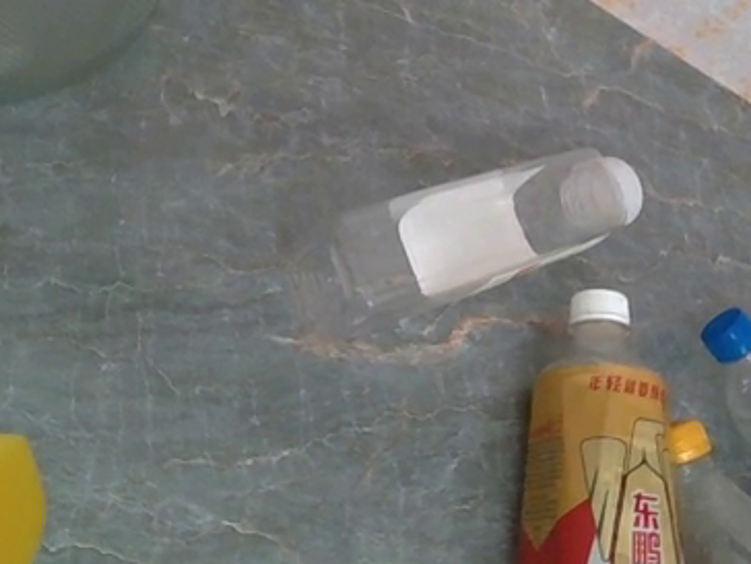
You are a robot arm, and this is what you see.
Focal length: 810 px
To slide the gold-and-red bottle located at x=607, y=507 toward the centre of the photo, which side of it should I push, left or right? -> Right
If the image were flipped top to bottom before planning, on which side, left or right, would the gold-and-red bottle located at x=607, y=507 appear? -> Right
